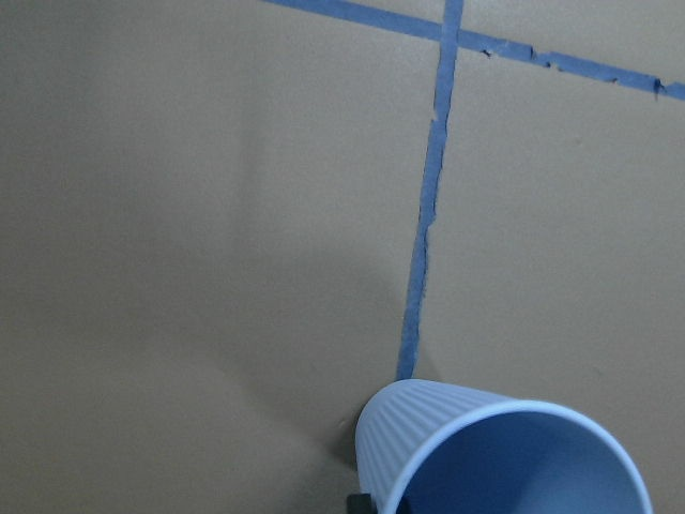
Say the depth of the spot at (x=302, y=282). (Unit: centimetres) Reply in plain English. Seen from the camera, the spot at (x=302, y=282) lies at a depth of 24.1 cm.
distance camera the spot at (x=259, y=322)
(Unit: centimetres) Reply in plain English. Along the camera's viewing axis, the spot at (x=259, y=322) is 23.7 cm out.
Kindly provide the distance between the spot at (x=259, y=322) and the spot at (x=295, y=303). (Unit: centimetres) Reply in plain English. The real-world distance between the spot at (x=259, y=322) and the spot at (x=295, y=303) is approximately 1.9 cm.
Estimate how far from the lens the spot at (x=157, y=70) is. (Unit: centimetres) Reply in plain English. Looking through the camera, the spot at (x=157, y=70) is about 23.4 cm away.
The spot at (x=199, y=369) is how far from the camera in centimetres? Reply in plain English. From the viewpoint of this photo, the spot at (x=199, y=369) is 23.1 cm away.
